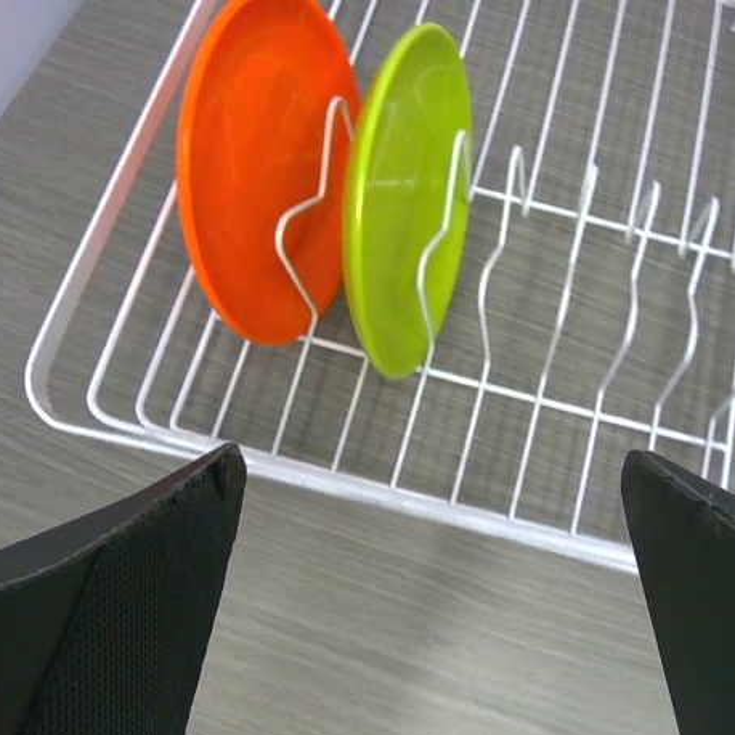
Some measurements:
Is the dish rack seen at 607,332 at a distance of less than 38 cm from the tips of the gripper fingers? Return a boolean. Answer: True
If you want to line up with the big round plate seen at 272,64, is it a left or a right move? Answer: Left.
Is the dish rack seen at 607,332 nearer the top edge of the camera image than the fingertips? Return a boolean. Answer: True.
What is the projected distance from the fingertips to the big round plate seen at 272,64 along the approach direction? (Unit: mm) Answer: 182 mm.
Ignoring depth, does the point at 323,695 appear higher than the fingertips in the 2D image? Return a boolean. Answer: False.
